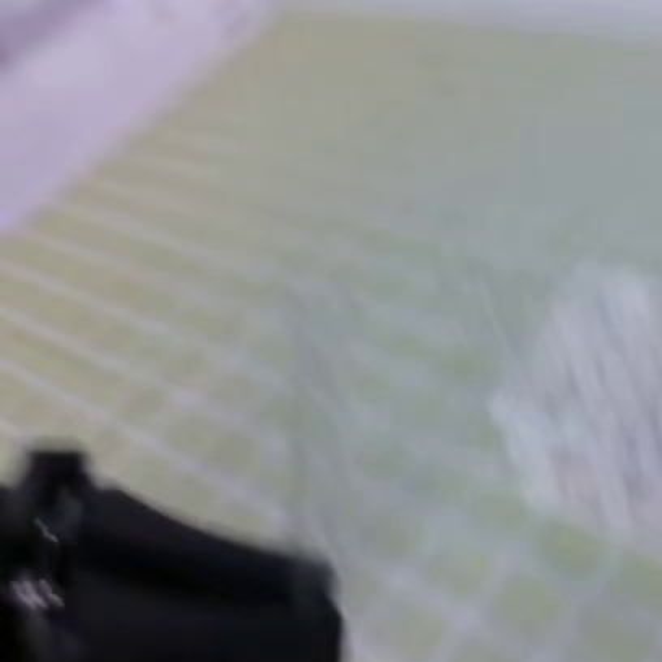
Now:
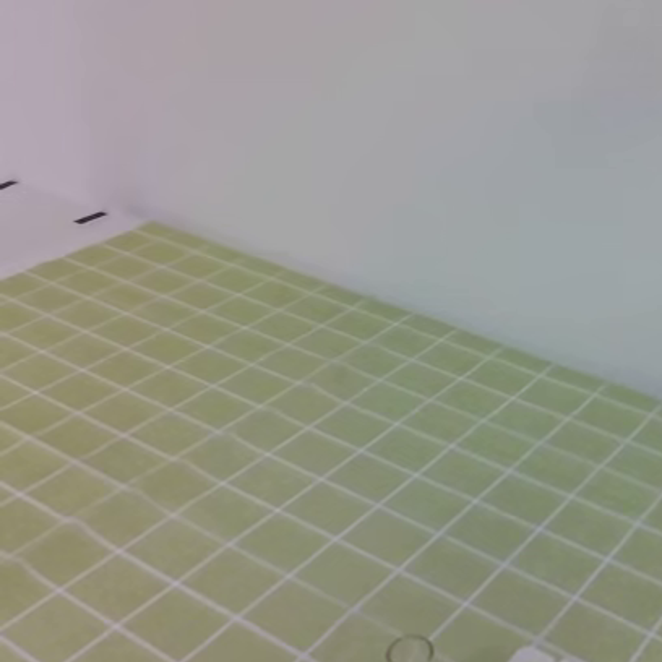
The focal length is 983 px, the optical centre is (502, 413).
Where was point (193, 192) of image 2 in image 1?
out of view
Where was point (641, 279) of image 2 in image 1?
out of view
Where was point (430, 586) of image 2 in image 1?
[538, 267]
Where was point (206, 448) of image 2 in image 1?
[352, 200]
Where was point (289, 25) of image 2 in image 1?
out of view
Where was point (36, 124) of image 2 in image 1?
out of view
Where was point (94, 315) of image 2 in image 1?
[251, 114]
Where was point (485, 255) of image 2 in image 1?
out of view
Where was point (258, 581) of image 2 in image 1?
[403, 291]
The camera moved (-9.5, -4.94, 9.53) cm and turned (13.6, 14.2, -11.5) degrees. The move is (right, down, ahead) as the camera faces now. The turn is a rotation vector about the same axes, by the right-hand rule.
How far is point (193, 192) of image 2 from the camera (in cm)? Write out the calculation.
In image 1: out of view, so can't triangulate
Depth ≈ 93.3 cm
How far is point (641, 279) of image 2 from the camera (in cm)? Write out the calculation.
In image 1: out of view, so can't triangulate
Depth ≈ 70.1 cm
